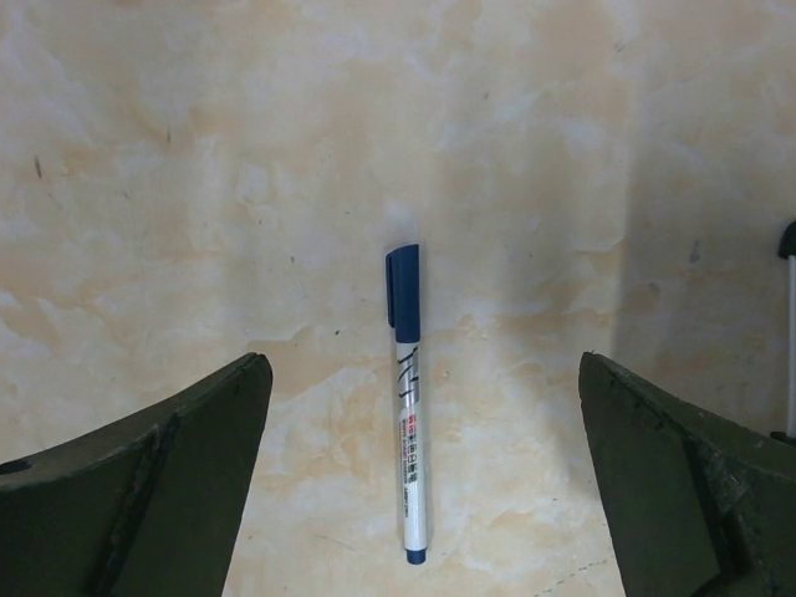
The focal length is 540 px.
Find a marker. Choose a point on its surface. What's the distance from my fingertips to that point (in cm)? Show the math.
Where the fingertips would meet: pixel (423, 368), depth ~ 14.9 cm
Marker: pixel (401, 260), depth ~ 22.8 cm
Forward = object depth - fingertip depth = 22.8 - 14.9 = 7.9 cm
Right of the fingertips ~ -0.9 cm
Down from the fingertips ~ -3.5 cm
Straight-line distance = sqrt(forward**2 + right**2 + down**2) = sqrt(7.9**2 + (-0.9)**2 + (-3.5)**2) = 8.7 cm
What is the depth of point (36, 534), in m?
0.06
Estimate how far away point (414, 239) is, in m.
0.24
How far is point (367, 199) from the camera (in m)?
0.23
